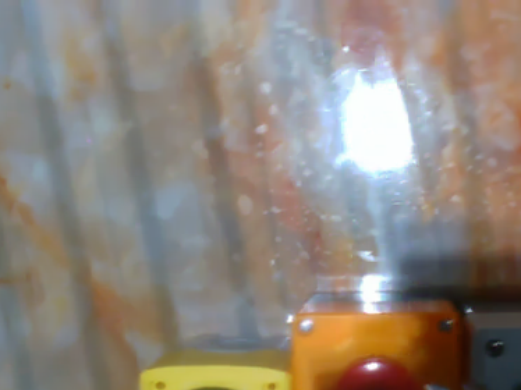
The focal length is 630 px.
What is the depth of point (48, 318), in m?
0.364
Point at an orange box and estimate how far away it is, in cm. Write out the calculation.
Pixel: (401, 333)
Endpoints: (291, 370), (463, 362)
Apparent size = √((463 - 291)² + (370 - 362)²) = 172 px
True size ≈ 7.9 cm
Depth = focal length × true size / apparent size = 630 × 7.9 / 172 = 28.9 cm
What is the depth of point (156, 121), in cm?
35.0
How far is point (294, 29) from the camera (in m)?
0.340
